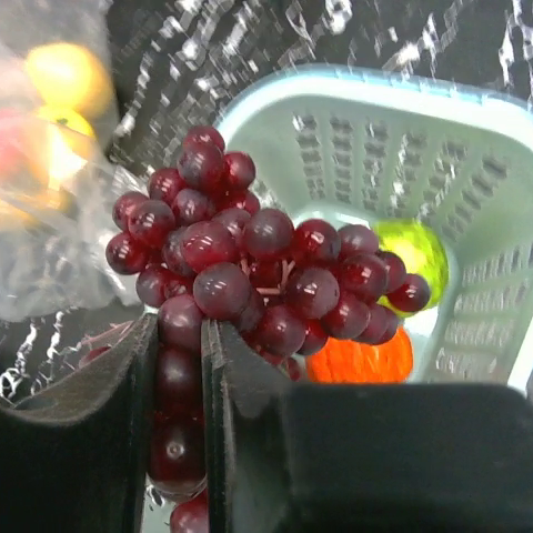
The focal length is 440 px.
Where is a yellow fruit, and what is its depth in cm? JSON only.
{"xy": [68, 74], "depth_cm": 43.3}
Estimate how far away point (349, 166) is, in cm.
31.5
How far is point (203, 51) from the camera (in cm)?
48.0
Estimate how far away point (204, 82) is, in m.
0.474
